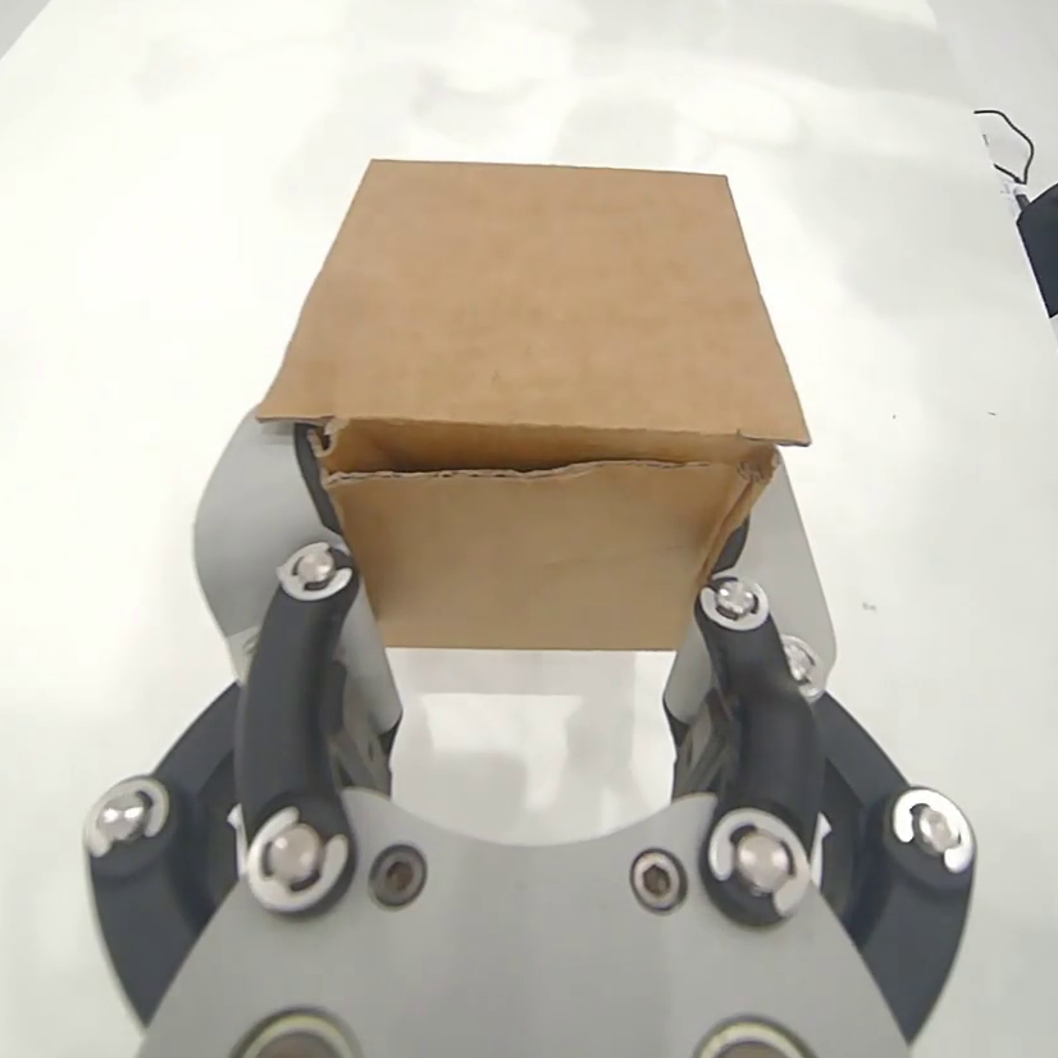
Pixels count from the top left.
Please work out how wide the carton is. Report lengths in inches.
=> 3.3 inches
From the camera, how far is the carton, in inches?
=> 4.1 inches
